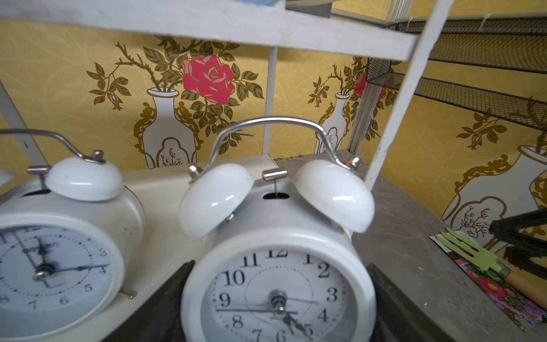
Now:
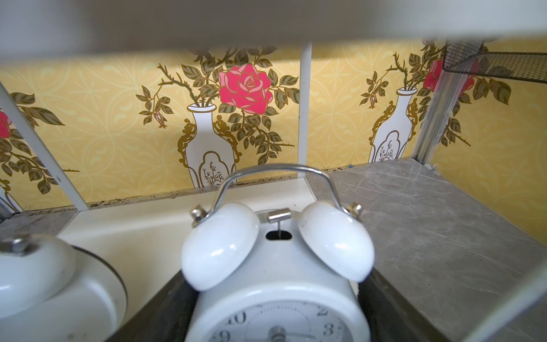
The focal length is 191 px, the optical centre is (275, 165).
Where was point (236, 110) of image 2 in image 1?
[199, 98]
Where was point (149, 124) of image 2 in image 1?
[101, 104]
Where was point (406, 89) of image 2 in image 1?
[342, 94]
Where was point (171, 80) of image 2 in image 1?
[131, 61]
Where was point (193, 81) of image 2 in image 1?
[155, 65]
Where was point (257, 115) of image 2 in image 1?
[219, 105]
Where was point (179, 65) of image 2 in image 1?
[141, 47]
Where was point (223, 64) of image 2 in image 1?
[188, 52]
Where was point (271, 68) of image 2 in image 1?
[234, 63]
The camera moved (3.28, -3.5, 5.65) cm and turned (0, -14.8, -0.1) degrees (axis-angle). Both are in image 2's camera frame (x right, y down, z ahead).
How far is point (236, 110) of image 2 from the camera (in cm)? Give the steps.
Same point in image 1: (199, 98)
Lens distortion: small
With the camera's turn undone = (199, 98) rotated by (0, 14.8, 0.1) degrees = (252, 102)
Parallax in x = 252 - 236 = 16 px
Pixels from centre = 252 - 275 = -23 px
Depth = (focal length × move right - pixels from centre × move ahead) / parallax = (191 × 3.28 - (-23) × 5.65) / 16 = (626.48 - (-129.95)) / 16 = 756.43 / 16 = 47.3 cm
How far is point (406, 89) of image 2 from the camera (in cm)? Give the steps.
Same point in image 1: (342, 94)
Lens distortion: small
With the camera's turn undone = (342, 94) rotated by (0, 14.8, 0.1) degrees = (405, 84)
Parallax in y = 84 - 89 = -5 px, too small to triangulate
Depth by eye ≈ 53.8 cm
